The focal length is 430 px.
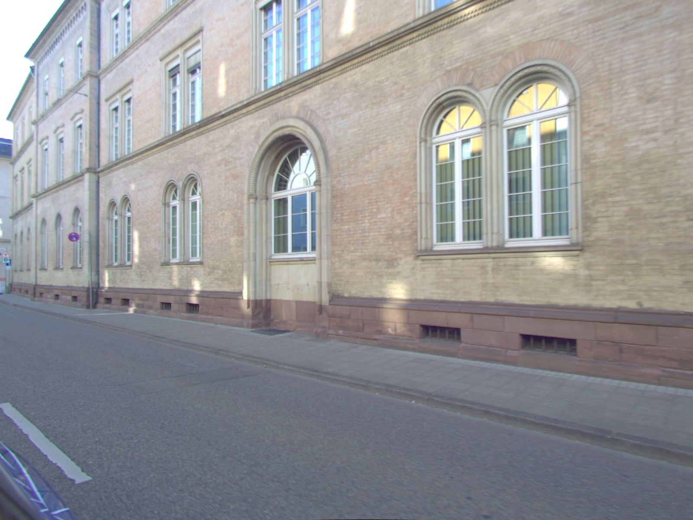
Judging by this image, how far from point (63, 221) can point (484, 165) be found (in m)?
22.2

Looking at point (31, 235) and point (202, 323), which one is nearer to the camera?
point (202, 323)

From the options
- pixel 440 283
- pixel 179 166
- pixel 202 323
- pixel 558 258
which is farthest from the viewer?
pixel 179 166

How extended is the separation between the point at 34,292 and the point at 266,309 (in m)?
21.0

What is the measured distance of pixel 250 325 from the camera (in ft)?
37.1

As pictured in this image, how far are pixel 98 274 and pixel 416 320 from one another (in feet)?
55.2

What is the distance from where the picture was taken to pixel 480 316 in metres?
6.94

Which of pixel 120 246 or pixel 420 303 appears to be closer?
pixel 420 303

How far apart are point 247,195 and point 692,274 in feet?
31.6

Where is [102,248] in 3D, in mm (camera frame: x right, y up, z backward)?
(-10624, 472, -19404)

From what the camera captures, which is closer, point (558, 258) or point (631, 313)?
point (631, 313)

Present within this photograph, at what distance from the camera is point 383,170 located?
8.45 m

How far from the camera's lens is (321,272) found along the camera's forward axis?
31.5 feet

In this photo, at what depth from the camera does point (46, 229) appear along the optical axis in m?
25.4

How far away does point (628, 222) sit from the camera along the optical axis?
5.57 m

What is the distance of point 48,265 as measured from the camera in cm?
2414

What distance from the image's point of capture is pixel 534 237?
6.64 metres

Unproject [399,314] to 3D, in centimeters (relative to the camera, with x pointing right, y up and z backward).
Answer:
(102, -99, -808)

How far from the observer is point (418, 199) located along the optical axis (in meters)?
7.89

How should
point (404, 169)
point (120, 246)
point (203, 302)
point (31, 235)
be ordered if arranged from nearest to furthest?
1. point (404, 169)
2. point (203, 302)
3. point (120, 246)
4. point (31, 235)

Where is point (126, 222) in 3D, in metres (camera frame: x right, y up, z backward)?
(-8.95, 1.51, -18.13)

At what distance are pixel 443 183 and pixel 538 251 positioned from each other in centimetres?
252

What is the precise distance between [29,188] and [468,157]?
32587 mm
